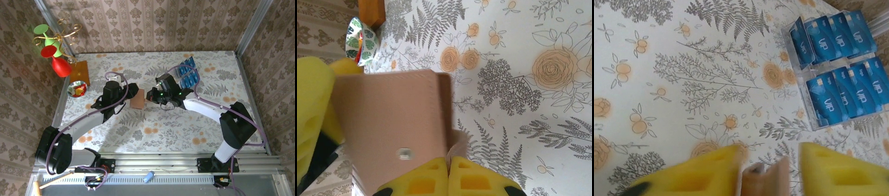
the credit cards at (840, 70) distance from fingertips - 0.338 meters
